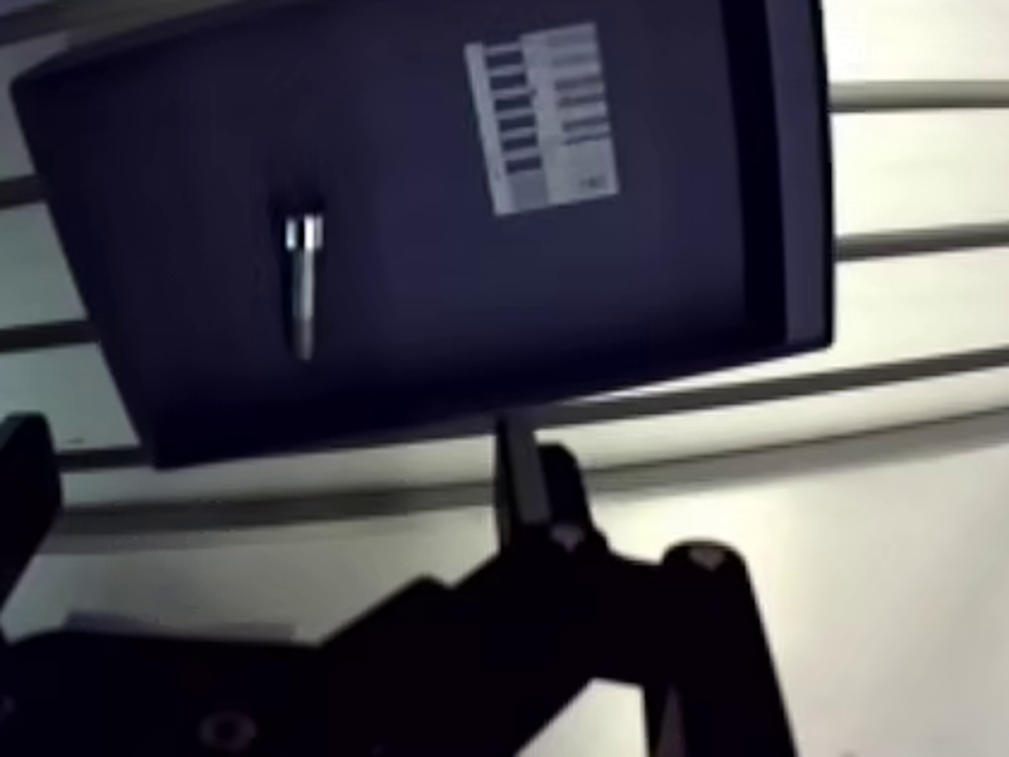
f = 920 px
Operator: how wide would u say the white printed label at (535, 73) is
[inches]
Robot: approx. 1.4 inches
Operator: Distance of the white printed label at (535, 73) from the lens, in inches?
Robot: approx. 9.5 inches
Operator: what is distance of the dark tray at (569, 279) to the camera
[inches]
Robot: approx. 10.6 inches
